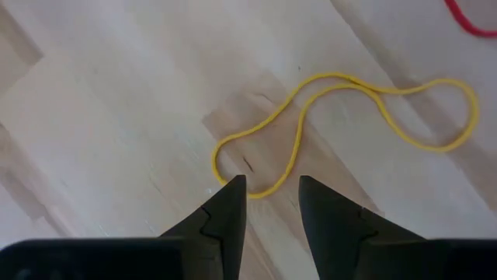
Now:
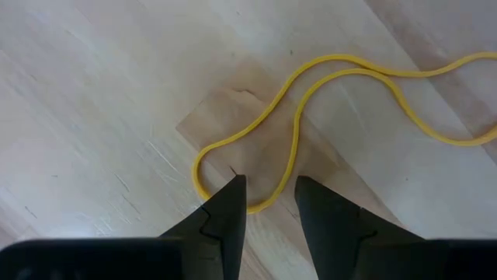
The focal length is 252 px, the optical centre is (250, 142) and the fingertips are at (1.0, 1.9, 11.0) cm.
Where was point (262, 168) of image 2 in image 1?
[268, 159]
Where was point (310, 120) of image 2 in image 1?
[311, 122]
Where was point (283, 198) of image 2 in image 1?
[284, 187]
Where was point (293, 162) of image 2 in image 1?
[295, 155]
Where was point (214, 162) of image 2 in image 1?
[230, 152]
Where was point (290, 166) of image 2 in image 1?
[293, 159]
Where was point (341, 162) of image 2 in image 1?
[335, 158]
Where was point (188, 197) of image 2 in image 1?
[206, 182]
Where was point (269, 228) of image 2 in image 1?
[271, 212]
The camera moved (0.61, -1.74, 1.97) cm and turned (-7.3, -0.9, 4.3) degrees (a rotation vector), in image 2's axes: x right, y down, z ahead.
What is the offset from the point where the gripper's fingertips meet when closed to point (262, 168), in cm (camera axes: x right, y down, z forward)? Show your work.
In image 1: (268, 159)
Lens distortion: small
Without the rotation = (268, 159) rotated by (7.3, 0.9, -4.3) degrees = (272, 125)
Disparity in y = 125 - 168 = -43 px
Pixels from centre = 125 - 142 = -17 px
Depth = (focal length * move down - pixels from centre * move ahead) / disparity = (252 * (-1.74) - (-17) * 1.97) / (-43) = (-438.48 - (-33.49)) / (-43) = -404.99 / (-43) = 9.4 cm
Right of the camera = (x - centre x) * depth / focal length = (262 - 250) * 9.4 / 252 = 0.4 cm
Down from the camera = (y - centre y) * depth / focal length = (168 - 142) * 9.4 / 252 = 1.0 cm
Offset = (right, down, depth) - fingertips = (0.4, 1.0, 9.4) - (1.0, 1.9, 11.0) = (-0.6, -0.9, -1.6) cm
Is that point where the fingertips would close? maybe
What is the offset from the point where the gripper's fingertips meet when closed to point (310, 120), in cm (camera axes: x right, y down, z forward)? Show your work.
In image 1: (311, 122)
Lens distortion: small
Without the rotation = (311, 122) rotated by (7.3, 0.9, -4.3) degrees = (314, 84)
Disparity in y = 84 - 120 = -36 px
Pixels from centre = 84 - 142 = -58 px
Depth = (focal length * move down - pixels from centre * move ahead) / disparity = (252 * (-1.74) - (-58) * 1.97) / (-36) = (-438.48 - (-114.26)) / (-36) = -324.22 / (-36) = 9.0 cm
Right of the camera = (x - centre x) * depth / focal length = (310 - 250) * 9.0 / 252 = 2.1 cm
Down from the camera = (y - centre y) * depth / focal length = (120 - 142) * 9.0 / 252 = -0.8 cm
Offset = (right, down, depth) - fingertips = (2.1, -0.8, 9.0) - (1.0, 1.9, 11.0) = (1.1, -2.7, -2.0) cm
Is that point where the fingertips would close? no
